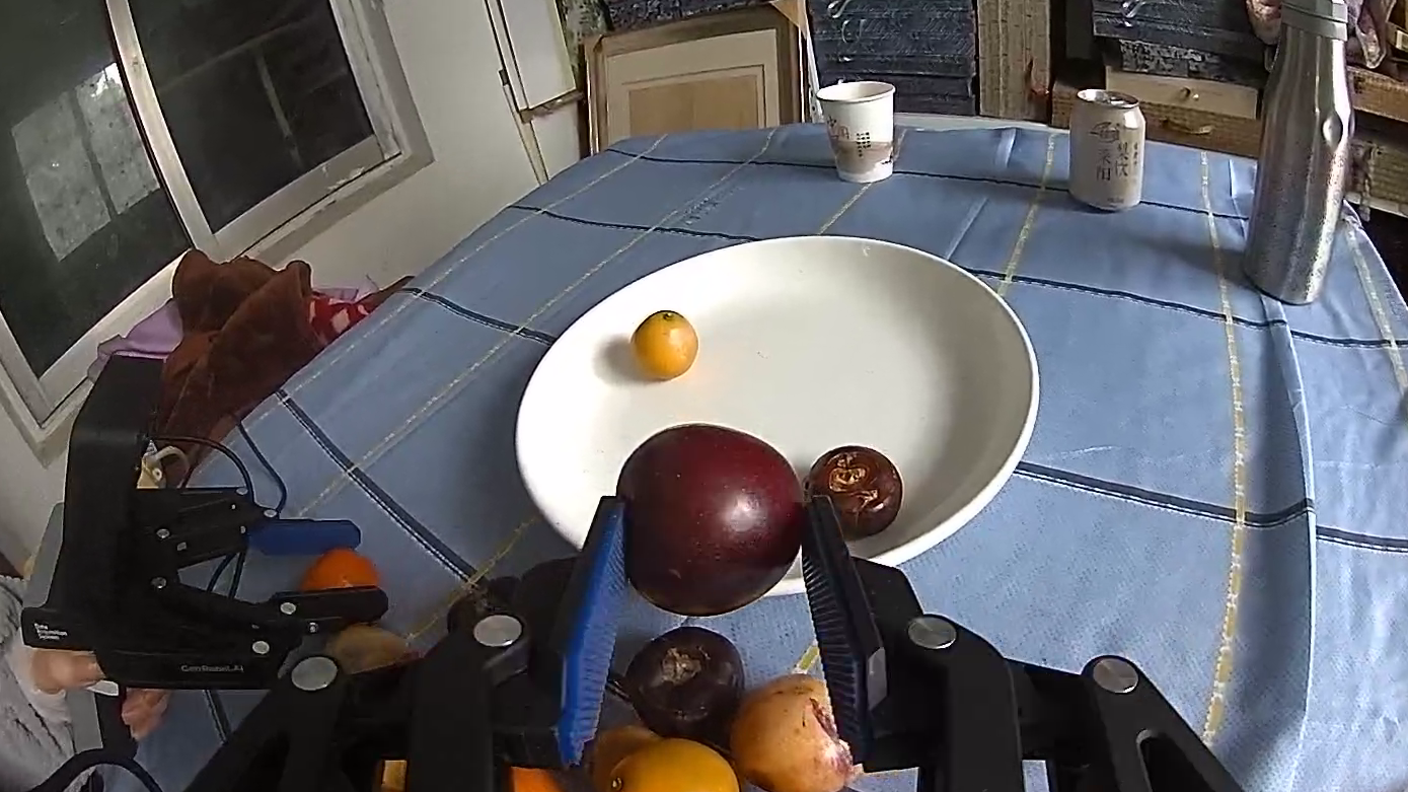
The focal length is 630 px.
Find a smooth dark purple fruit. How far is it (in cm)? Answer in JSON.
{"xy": [716, 505], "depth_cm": 11.6}
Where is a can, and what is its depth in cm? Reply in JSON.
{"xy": [1105, 121], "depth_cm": 38.7}
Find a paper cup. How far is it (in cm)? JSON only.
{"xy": [857, 112], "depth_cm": 51.2}
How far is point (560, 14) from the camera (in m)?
1.53
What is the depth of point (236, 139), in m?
1.04
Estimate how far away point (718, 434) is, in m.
0.13
